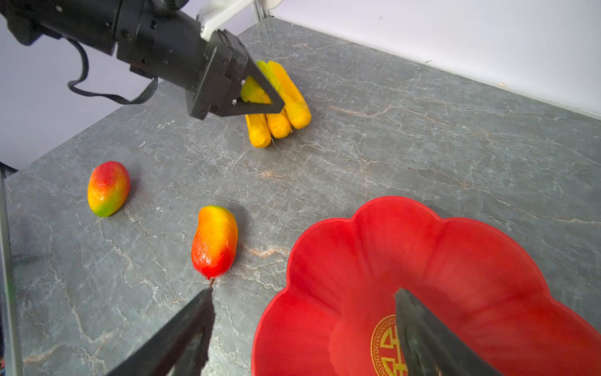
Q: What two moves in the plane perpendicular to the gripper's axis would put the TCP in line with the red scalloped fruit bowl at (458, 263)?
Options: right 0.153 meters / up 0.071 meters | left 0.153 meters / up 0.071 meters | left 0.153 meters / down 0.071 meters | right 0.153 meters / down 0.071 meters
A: right 0.153 meters / down 0.071 meters
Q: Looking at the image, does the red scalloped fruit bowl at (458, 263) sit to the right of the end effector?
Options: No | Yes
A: Yes
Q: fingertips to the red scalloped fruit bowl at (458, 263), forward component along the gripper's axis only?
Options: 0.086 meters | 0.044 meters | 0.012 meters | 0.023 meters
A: 0.086 meters
